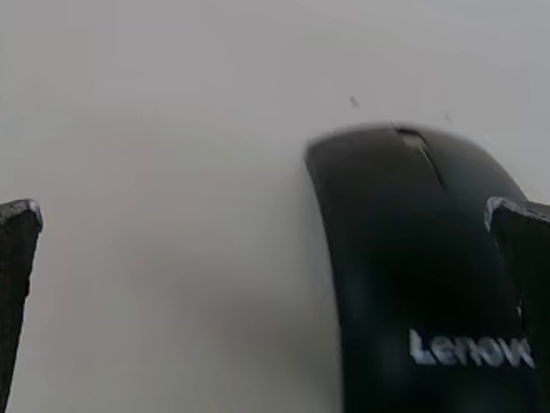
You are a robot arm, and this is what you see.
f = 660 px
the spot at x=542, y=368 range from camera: 0.09 m
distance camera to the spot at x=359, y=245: 0.16 m
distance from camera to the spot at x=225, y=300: 0.17 m
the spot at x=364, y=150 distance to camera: 0.19 m
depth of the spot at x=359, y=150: 0.19 m
